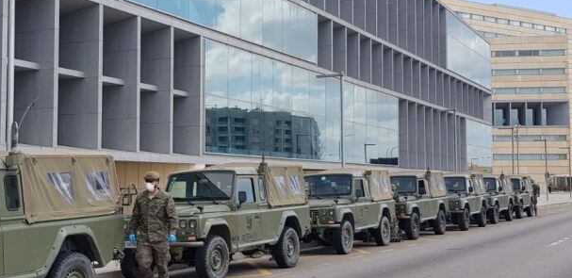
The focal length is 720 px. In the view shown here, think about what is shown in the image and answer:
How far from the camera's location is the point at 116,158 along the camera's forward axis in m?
27.7

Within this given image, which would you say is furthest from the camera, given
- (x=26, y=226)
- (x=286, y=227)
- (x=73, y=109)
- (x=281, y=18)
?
(x=281, y=18)

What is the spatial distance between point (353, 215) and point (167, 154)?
559 inches

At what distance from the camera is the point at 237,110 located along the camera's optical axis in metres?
35.4

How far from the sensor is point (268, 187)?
14881 mm

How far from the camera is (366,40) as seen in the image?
5302cm

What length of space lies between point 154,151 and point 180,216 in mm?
19487

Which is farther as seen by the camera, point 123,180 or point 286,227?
point 123,180

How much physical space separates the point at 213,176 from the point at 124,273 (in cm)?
250

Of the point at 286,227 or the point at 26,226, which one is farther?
the point at 286,227

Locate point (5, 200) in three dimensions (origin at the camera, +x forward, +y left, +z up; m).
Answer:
(8.64, 3.48, -0.76)

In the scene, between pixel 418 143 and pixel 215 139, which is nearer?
pixel 215 139

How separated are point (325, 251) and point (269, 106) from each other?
1916cm

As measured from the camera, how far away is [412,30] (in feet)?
206

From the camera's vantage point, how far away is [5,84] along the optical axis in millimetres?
23379

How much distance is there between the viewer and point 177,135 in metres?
33.0

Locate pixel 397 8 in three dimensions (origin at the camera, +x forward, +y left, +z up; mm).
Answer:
(59147, -8983, 10573)

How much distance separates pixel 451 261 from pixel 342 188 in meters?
4.04

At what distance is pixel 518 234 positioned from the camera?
24970 millimetres

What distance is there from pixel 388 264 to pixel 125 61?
57.4 feet

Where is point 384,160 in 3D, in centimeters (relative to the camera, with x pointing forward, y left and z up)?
(5408, -731, -161)

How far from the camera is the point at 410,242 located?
72.2 ft

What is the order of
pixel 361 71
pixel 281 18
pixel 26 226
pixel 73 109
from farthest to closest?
pixel 361 71, pixel 281 18, pixel 73 109, pixel 26 226
